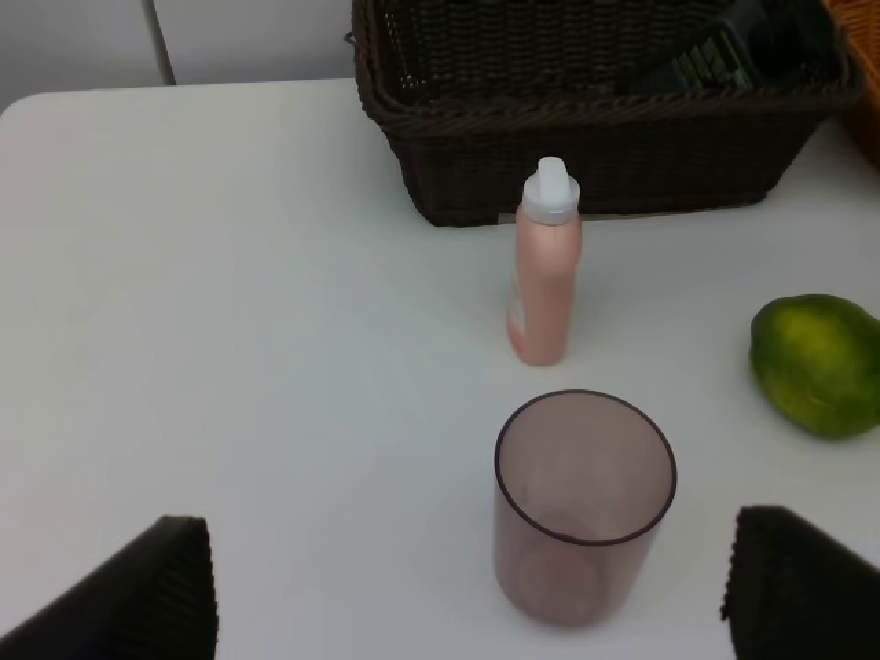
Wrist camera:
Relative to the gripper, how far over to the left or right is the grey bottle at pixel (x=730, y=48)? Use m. From here, 0.161 m to the right.
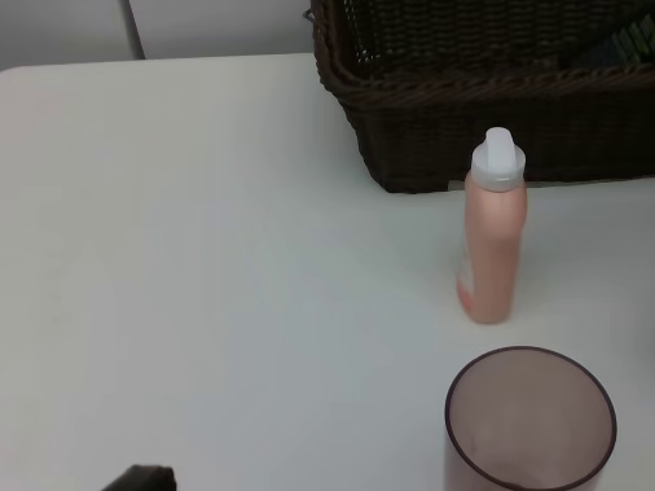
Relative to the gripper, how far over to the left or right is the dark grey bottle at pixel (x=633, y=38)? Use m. From here, 0.147 m to the right.
